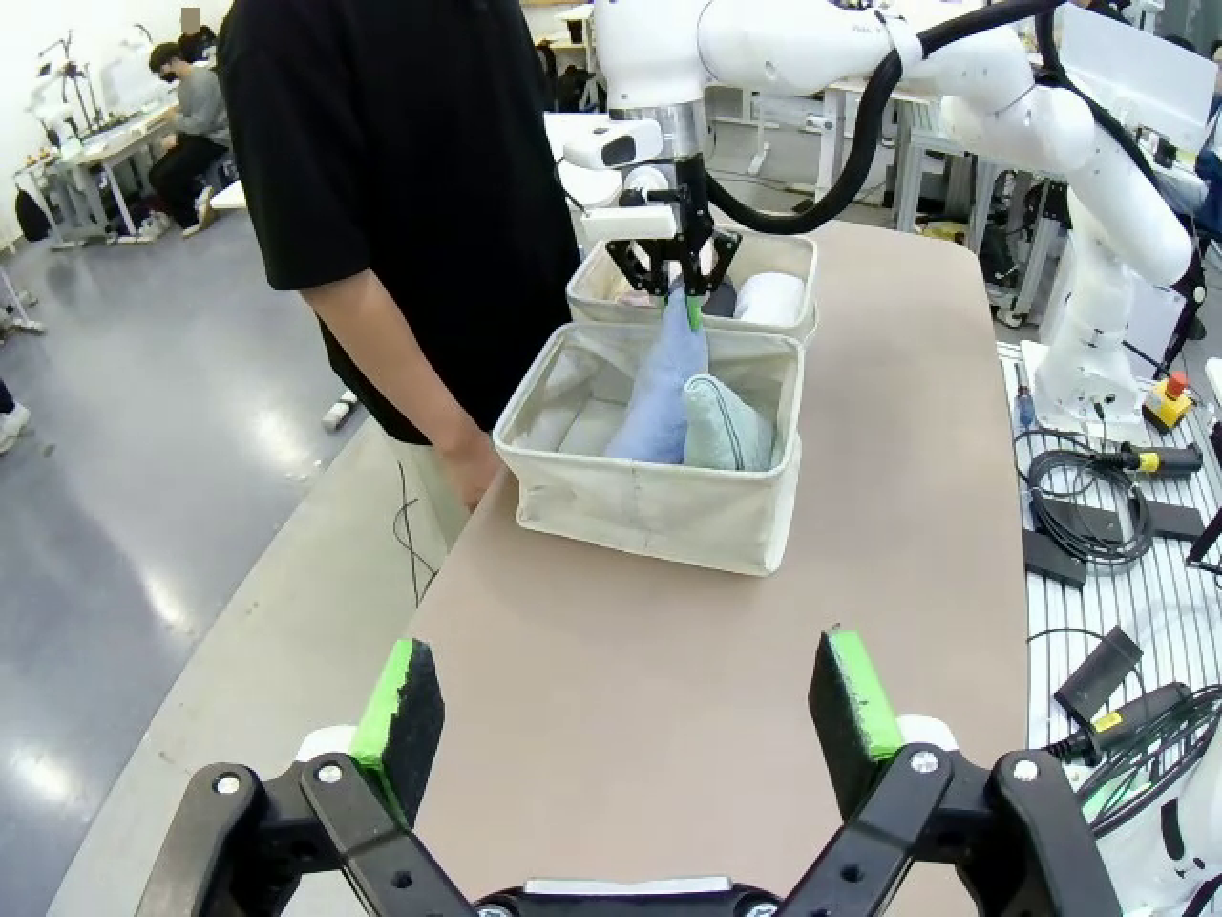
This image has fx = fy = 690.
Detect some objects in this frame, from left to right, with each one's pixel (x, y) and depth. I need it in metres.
white fabric storage bin: [554, 432], 0.794 m
white fabric storage bin: [594, 291], 0.865 m
light green rolled towel: [722, 432], 0.575 m
white rolled towel: [766, 298], 0.841 m
black power adapter: [1091, 686], 0.656 m

